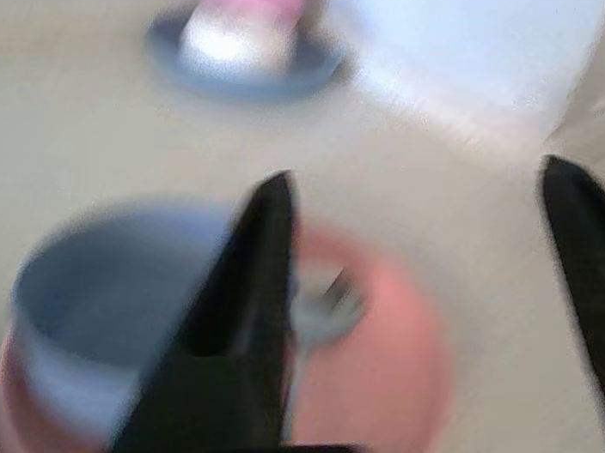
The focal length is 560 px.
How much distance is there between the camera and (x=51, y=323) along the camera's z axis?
24.5 centimetres

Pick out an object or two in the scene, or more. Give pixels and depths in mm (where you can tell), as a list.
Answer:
- silver fork (332, 308)
- blue plate (245, 75): 533 mm
- blue-grey bowl (98, 295)
- salmon-pink plate (381, 379)

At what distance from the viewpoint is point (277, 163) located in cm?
45.6

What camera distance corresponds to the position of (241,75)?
533 millimetres

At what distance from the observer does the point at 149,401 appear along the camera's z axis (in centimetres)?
7.9

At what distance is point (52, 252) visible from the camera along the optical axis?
0.24 meters

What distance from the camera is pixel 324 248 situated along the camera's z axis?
1.136 ft
